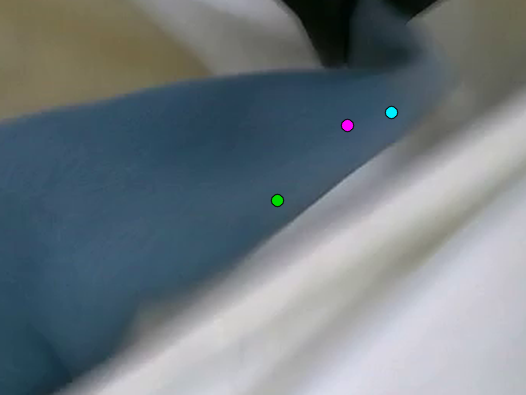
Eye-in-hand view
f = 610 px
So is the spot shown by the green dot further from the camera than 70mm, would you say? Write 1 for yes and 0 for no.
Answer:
1
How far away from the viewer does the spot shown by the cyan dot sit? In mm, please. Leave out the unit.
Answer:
123
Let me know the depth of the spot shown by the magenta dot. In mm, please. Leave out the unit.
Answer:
124
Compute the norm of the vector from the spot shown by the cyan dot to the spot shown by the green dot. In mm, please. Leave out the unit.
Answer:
30
